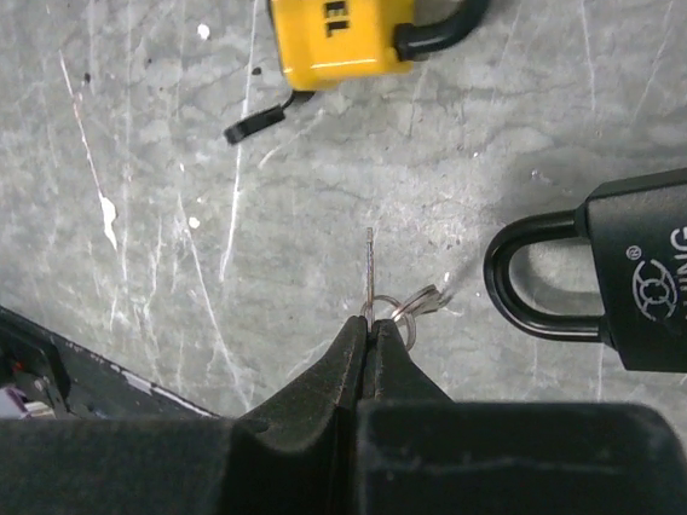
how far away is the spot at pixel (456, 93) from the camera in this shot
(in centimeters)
16.5 centimeters
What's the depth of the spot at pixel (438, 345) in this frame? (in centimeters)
20.8 centimeters
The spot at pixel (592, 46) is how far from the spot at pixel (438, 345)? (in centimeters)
12.1 centimeters
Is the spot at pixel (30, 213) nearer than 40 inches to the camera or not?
Yes
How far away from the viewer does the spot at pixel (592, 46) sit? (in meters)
0.136 meters
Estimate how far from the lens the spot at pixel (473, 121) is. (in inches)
6.5 inches
